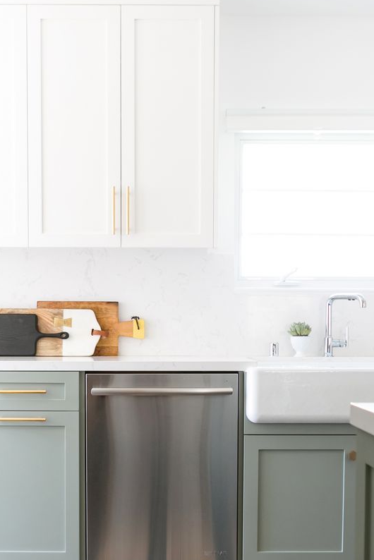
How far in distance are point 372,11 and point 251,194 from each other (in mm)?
996

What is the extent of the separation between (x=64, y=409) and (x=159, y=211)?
969mm

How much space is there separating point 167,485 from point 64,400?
53cm

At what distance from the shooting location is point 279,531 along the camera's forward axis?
2.75 meters

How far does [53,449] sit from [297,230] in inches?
64.1

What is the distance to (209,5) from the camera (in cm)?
320

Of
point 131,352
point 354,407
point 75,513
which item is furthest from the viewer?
point 131,352

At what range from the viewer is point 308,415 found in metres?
2.71

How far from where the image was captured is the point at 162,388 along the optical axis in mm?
2772

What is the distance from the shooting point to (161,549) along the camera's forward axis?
272cm

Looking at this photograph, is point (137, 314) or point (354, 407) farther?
point (137, 314)

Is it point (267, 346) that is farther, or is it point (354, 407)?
point (267, 346)

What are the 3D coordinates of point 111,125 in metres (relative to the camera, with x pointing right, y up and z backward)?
(-0.33, 0.66, -3.15)

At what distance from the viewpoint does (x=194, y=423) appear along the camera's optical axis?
9.10ft

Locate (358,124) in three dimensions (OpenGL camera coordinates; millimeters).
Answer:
(814, 730, -3527)

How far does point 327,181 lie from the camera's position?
3579 mm

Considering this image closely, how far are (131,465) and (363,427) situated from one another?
1707mm

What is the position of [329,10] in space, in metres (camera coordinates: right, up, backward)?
(0.66, 1.24, -3.50)

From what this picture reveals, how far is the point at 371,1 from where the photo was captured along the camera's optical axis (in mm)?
3417

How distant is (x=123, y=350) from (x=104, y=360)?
0.50m

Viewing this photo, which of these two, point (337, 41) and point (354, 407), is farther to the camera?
point (337, 41)

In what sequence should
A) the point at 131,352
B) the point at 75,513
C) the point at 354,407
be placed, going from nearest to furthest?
the point at 354,407 < the point at 75,513 < the point at 131,352

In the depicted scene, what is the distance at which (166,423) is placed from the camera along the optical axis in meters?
2.77
